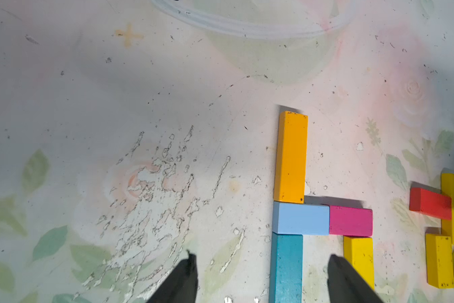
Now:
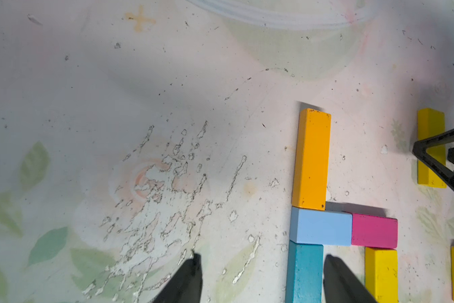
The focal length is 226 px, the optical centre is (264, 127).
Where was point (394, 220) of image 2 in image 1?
[370, 210]
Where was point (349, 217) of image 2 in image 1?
[327, 209]
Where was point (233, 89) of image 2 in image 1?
[217, 95]
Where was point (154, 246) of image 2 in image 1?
[146, 241]
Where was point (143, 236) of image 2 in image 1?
[136, 232]
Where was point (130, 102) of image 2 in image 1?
[122, 111]
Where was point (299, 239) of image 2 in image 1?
[280, 230]
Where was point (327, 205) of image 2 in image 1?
[306, 198]
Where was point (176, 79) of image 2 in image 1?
[164, 89]
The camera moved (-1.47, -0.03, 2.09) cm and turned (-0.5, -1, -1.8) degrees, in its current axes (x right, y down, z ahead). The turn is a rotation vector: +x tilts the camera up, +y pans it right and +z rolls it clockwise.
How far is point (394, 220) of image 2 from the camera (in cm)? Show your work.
Match in image 1: (370, 210)
Lens distortion: small, but non-square pixels can throw off triangulation
Estimated depth ≈ 23.9 cm
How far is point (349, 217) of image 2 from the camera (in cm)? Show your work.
Match in image 1: (327, 209)
Lens distortion: small, but non-square pixels can throw off triangulation
Estimated depth ≈ 22.1 cm
